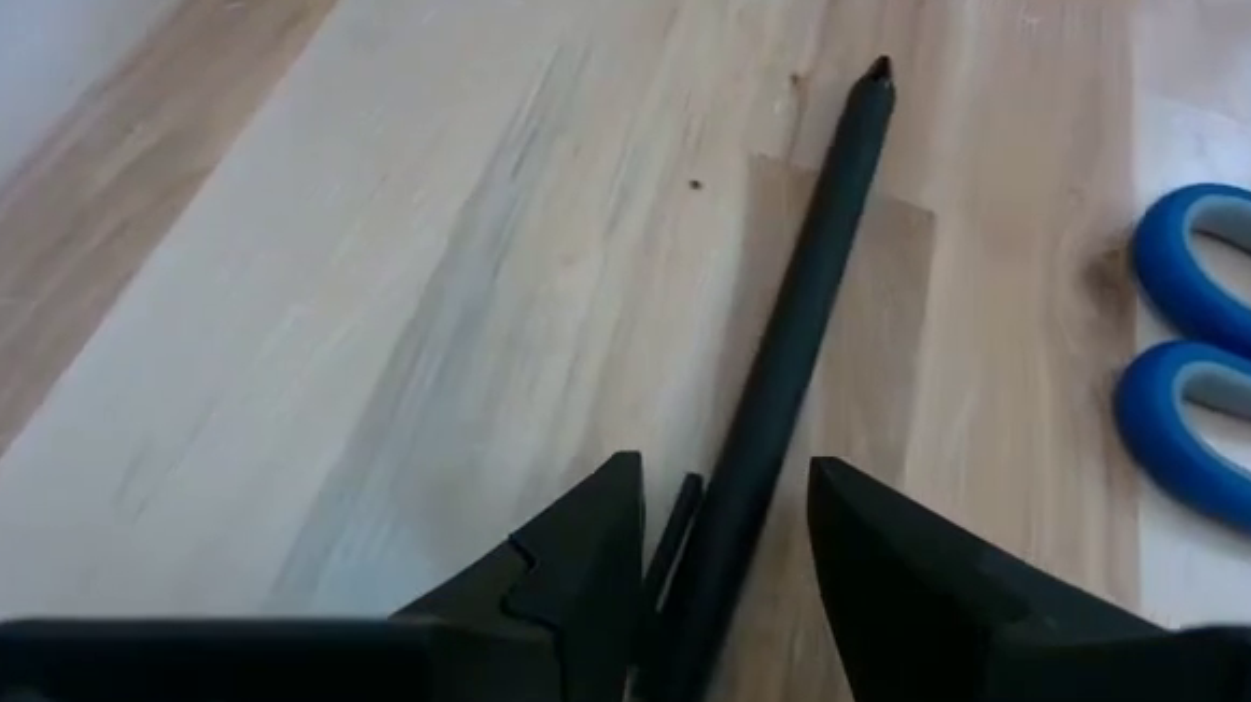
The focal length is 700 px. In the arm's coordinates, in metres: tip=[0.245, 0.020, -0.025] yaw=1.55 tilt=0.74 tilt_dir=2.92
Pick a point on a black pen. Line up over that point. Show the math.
Black pen: at (804, 298)
Where the gripper would land: (731, 491)
Gap right in the picture ≈ 0.007 m
Gap up in the picture ≈ 0.024 m
Picture right, in the arm's axes = (cos(yaw), sin(yaw)) = (cos(1.55), sin(1.55)) = (0.021, 1.000)
Picture up, in the arm's axes = (-sin(yaw), cos(yaw)) = (-1.000, 0.021)
Move = gap right × picture right + gap up × picture up = 0.007 × (0.021, 1.000) + 0.024 × (-1.000, 0.021) = (-0.024, 0.008) m
New position = tip + move = (0.245, 0.020) + (-0.024, 0.008) = (0.221, 0.028) m
Length of the move = √((-0.024)² + 0.008²) = 0.025 m
Already lined up (within 0.02 m)? 0.025 ≥ 0.02, so no
